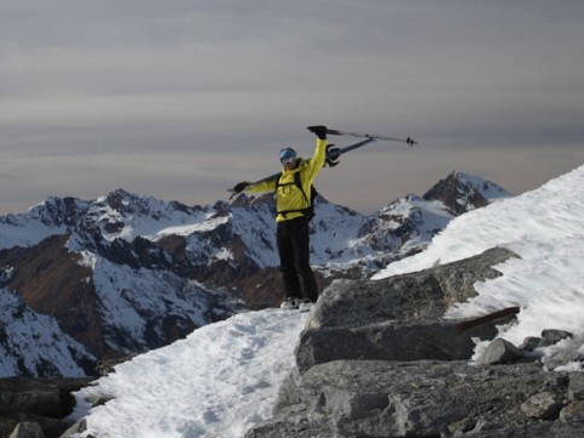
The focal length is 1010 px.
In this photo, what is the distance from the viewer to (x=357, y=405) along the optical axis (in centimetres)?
1267

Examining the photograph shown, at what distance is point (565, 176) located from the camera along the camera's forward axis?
2427 cm

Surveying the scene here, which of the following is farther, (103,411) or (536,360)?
(103,411)

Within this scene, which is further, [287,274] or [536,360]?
[287,274]

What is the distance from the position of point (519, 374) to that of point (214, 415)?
6.53 metres

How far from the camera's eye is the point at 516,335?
13956mm

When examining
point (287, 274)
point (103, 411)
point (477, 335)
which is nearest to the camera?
point (477, 335)

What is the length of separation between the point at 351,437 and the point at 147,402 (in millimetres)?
7383

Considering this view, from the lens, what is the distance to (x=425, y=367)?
13.4m

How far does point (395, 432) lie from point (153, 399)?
7.83 m

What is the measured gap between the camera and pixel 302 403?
46.9ft

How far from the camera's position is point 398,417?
1217 cm

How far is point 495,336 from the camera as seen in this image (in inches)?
582

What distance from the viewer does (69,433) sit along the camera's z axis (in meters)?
19.4

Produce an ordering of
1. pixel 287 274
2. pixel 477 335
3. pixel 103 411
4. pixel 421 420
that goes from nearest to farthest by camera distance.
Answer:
1. pixel 421 420
2. pixel 477 335
3. pixel 103 411
4. pixel 287 274

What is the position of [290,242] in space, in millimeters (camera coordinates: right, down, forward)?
(-31, 517, 22742)

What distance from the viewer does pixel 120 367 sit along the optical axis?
69.9 ft

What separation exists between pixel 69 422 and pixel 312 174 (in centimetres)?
742

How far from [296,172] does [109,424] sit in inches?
275

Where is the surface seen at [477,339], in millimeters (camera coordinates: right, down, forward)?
(2711, 1755, 15040)

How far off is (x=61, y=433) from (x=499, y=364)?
10660mm

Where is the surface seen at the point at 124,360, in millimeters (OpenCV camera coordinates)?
(-3755, 3185, 22566)

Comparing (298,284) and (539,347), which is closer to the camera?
(539,347)
